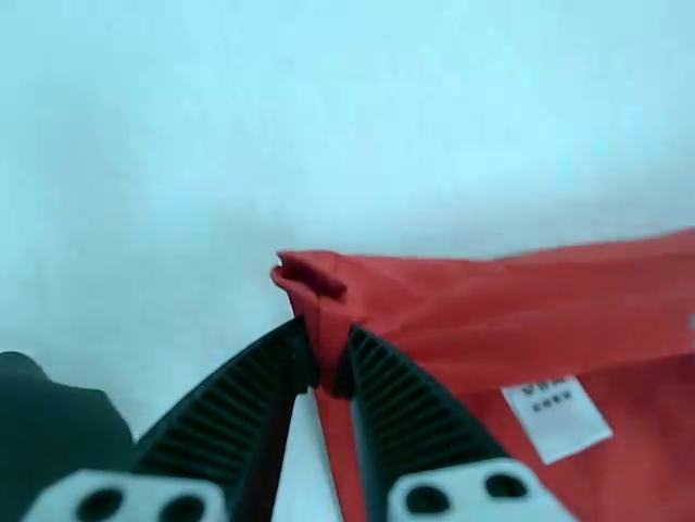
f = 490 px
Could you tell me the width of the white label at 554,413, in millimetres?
27 millimetres

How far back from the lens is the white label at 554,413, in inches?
7.4 inches

